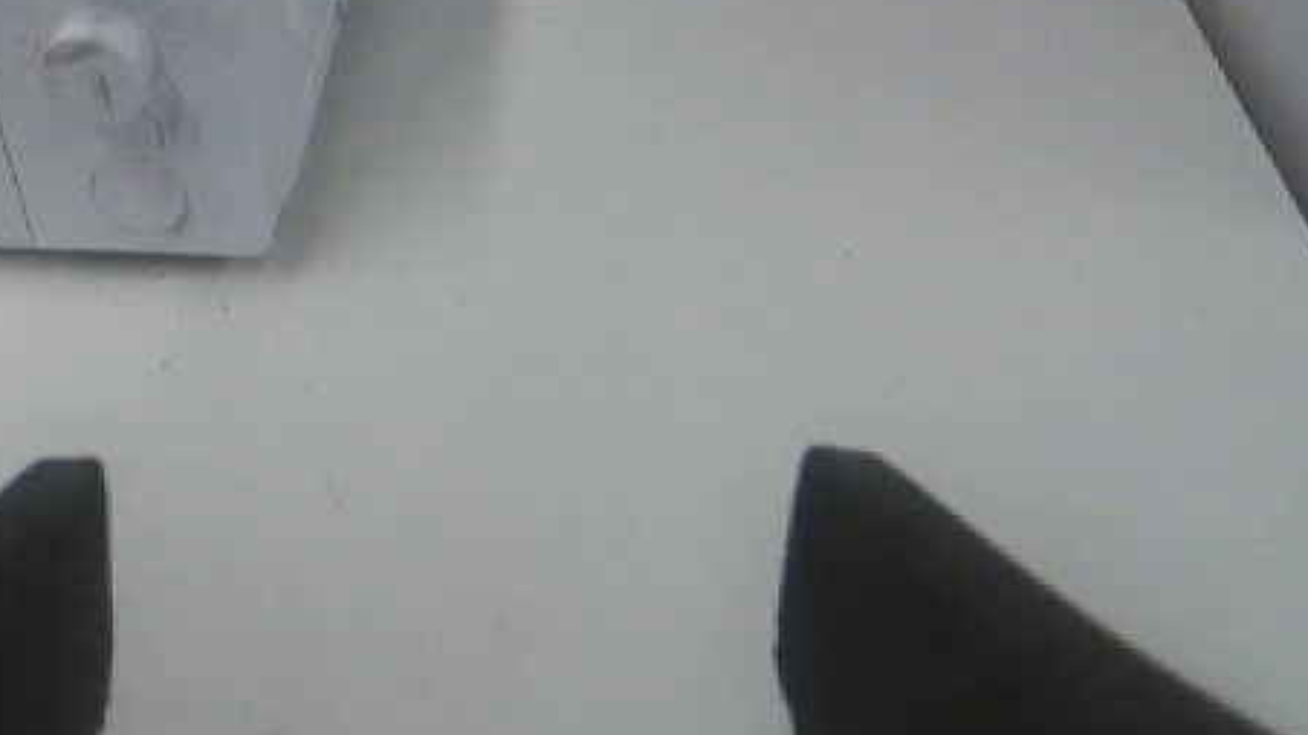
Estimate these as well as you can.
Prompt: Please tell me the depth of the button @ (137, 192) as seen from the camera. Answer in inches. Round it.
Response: 21

